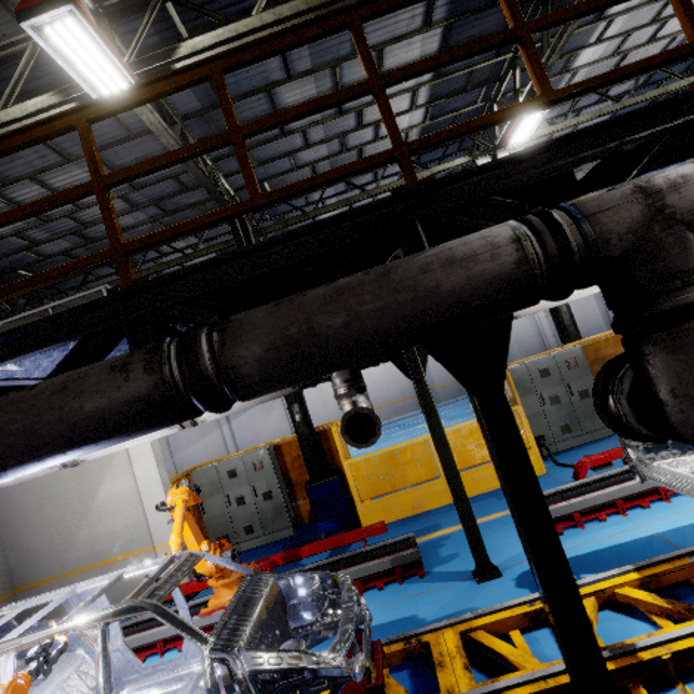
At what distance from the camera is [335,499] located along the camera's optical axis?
10.5 metres

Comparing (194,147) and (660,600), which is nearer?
(194,147)

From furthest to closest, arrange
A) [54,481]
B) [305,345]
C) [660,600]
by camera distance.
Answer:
[54,481] → [660,600] → [305,345]

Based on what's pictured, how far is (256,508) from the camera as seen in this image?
38.4 feet

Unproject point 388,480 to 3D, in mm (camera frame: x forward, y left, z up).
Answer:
(10375, -864, -2859)

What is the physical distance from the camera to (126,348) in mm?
4902

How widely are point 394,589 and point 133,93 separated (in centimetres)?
704

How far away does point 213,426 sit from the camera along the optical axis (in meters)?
29.1

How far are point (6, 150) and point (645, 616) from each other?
6959 mm

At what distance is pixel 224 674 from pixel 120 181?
4081 mm

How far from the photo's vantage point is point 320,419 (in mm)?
28635

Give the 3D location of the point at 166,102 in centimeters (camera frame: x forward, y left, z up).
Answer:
(844, 334, 450)

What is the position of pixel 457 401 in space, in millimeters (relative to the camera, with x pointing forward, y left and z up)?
(27421, -6251, -3079)

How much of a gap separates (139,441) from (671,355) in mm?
7038

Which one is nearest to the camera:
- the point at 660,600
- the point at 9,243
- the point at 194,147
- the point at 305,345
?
the point at 305,345

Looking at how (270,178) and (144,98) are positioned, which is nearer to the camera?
(144,98)

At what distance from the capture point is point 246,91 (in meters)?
9.14

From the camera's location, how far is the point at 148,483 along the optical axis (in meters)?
10.2

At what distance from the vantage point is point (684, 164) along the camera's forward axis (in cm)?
255

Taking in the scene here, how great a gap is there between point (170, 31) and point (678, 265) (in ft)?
26.0

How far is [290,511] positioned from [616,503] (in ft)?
24.3

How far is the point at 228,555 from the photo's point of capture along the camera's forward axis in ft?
24.4

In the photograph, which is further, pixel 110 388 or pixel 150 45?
pixel 150 45
